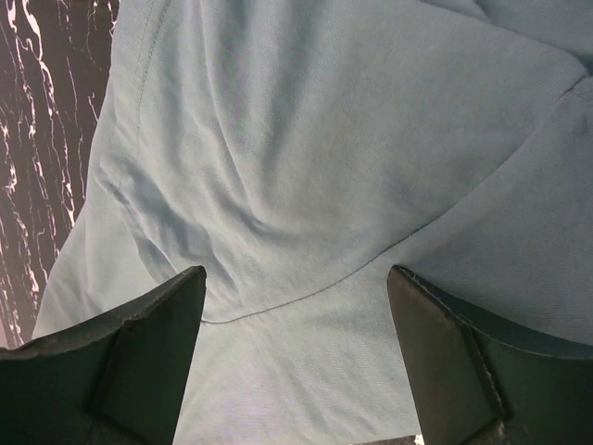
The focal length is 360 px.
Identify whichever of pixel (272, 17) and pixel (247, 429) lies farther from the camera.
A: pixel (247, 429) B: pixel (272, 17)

A

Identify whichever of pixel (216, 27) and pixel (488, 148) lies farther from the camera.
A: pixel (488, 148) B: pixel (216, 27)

B

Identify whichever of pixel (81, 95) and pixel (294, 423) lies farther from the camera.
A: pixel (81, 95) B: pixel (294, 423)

A

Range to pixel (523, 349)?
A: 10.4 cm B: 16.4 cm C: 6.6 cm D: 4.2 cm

C

